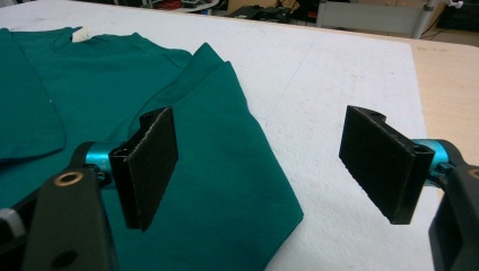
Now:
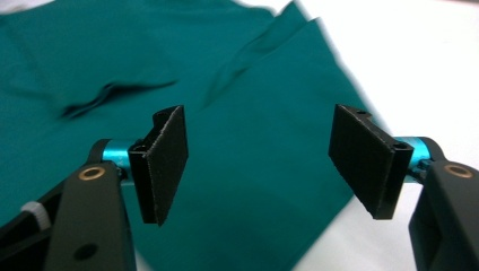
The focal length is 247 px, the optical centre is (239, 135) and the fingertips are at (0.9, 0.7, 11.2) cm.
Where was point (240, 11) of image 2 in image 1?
[155, 56]
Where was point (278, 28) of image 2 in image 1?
[188, 75]
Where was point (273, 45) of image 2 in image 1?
[183, 93]
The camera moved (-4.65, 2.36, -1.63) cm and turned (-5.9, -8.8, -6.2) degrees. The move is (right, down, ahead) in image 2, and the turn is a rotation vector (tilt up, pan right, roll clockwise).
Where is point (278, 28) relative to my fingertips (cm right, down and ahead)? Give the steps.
Same point in image 1: (188, 75)
Lens distortion: small
With the camera's turn undone = (188, 75) rotated by (5.9, 8.8, 6.2) degrees = (234, 45)
Parallax in x = 234 − 278 = -44 px
Pixels from centre = 234 − 239 = -5 px
Depth = (focal length × move right − pixels from centre × move ahead) / parallax = (247 × (-4.65) − (-5) × (-1.63)) / (-44) = (-1148.55 − 8.15) / (-44) = -1156.7 / (-44) = 26.3 cm
Right of the camera = (x − centre x) × depth / focal length = (278 − 239) × 26.3 / 247 = 4.2 cm
Down from the camera = (y − centre y) × depth / focal length = (28 − 135) × 26.3 / 247 = -11.4 cm
From the fingertips = (right, down, depth) − fingertips = (4.2, -11.4, 26.3) − (0.9, 0.7, 11.2) = (3.3, -12.1, 15.1) cm
Is that point where the fingertips would close? no
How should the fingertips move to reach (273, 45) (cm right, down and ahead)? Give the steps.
Same point in image 1: (183, 93)
Lens distortion: small
With the camera's turn undone = (183, 93) rotated by (5.9, 8.8, 6.2) degrees = (227, 64)
Parallax in x = 227 − 273 = -46 px
Pixels from centre = 227 − 239 = -12 px
Depth = (focal length × move right − pixels from centre × move ahead) / parallax = (247 × (-4.65) − (-12) × (-1.63)) / (-46) = (-1148.55 − 19.56) / (-46) = -1168.11 / (-46) = 25.4 cm
Right of the camera = (x − centre x) × depth / focal length = (273 − 239) × 25.4 / 247 = 3.5 cm
Down from the camera = (y − centre y) × depth / focal length = (45 − 135) × 25.4 / 247 = -9.3 cm
From the fingertips = (right, down, depth) − fingertips = (3.5, -9.3, 25.4) − (0.9, 0.7, 11.2) = (2.6, -10.0, 14.2) cm
Is that point where the fingertips would close? no
